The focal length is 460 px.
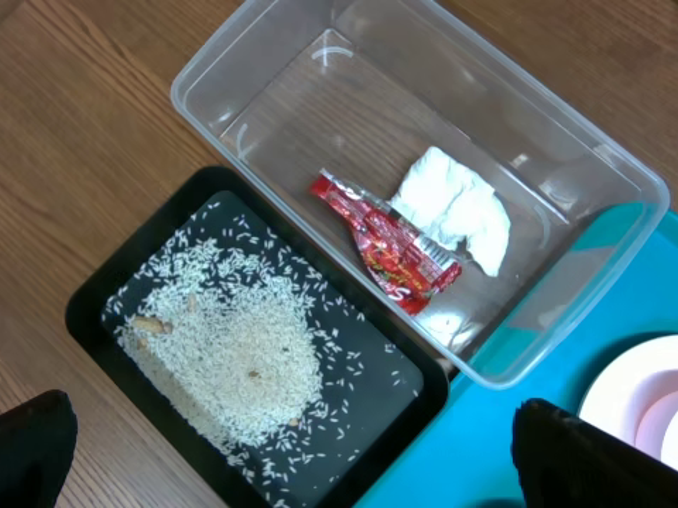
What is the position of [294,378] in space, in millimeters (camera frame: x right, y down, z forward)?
(-38, 106, 389)

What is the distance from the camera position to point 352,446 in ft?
1.256

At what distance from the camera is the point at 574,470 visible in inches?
3.14

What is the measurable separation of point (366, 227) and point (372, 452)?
18.5cm

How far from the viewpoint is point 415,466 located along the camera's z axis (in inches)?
15.05

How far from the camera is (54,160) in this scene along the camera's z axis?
1.368ft

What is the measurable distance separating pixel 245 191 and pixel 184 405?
195mm

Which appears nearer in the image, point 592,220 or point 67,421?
point 67,421

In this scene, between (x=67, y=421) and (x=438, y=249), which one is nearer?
(x=67, y=421)

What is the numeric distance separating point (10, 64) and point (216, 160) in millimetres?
241

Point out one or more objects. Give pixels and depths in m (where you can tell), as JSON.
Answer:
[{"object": "clear tub", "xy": [310, 58]}, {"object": "napkin", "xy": [454, 212], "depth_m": 0.378}, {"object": "black tray", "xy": [113, 288], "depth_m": 0.393}]

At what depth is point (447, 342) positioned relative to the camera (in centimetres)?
39.9

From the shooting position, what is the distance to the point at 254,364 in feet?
1.277

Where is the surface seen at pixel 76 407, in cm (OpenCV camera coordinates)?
(-23.1, 13.5, 38.2)

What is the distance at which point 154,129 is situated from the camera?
1.393 ft

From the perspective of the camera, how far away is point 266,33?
14.49 inches

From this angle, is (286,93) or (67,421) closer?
(67,421)

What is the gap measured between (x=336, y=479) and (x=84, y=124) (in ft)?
1.311
